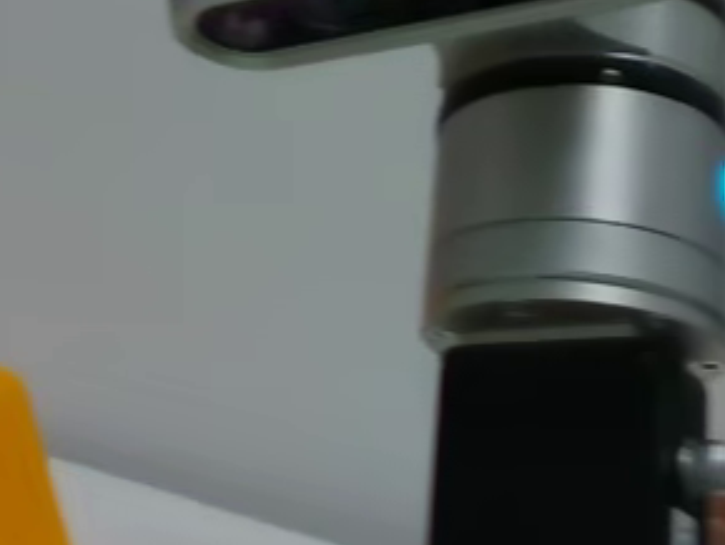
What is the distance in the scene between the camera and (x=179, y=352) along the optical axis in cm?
85.3

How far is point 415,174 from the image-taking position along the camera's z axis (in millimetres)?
833

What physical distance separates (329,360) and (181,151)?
14.1cm

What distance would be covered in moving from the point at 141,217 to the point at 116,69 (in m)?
0.084

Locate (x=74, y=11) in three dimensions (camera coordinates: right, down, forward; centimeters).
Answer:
(-16.1, -14.6, 83.9)

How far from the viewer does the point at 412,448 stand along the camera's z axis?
84.7 centimetres

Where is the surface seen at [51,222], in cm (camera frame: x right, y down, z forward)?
(-17.5, -2.8, 85.2)

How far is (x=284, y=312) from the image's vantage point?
0.846 m

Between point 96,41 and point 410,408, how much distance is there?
0.266 m

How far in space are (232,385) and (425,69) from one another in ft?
0.670

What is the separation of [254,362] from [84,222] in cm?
12.4

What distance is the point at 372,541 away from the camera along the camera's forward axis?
2.791ft

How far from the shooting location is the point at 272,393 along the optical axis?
0.850 m

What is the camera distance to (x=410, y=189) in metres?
0.834

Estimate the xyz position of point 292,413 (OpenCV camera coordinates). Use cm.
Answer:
(-3.9, 7.8, 85.0)

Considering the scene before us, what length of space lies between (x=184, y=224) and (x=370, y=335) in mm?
119

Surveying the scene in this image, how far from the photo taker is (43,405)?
2.830 ft

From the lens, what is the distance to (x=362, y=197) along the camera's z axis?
837 millimetres
